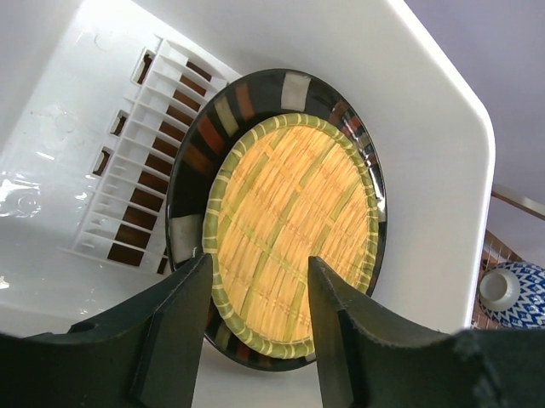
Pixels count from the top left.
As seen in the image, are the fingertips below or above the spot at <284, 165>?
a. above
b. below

b.

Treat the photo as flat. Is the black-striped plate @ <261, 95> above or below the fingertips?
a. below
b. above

b.

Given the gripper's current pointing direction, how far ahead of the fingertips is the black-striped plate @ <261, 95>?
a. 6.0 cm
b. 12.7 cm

b.

